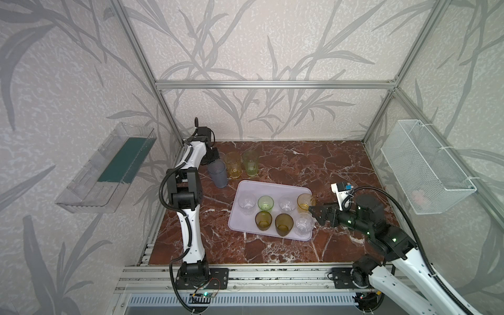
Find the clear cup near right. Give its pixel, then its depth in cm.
(287, 204), 95.5 cm
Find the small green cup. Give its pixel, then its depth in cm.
(265, 202), 93.0 cm
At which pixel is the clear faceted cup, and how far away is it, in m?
(247, 200), 0.898 m
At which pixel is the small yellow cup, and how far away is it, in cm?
(303, 203), 92.9 cm
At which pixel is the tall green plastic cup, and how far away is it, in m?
(251, 163), 1.000 m
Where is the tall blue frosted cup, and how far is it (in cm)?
(218, 172), 91.5 cm
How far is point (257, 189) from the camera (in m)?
1.017
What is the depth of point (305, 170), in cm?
110.1
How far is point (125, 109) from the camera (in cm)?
79.8
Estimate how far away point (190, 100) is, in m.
1.054
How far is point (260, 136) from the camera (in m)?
1.261
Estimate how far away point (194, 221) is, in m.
0.630
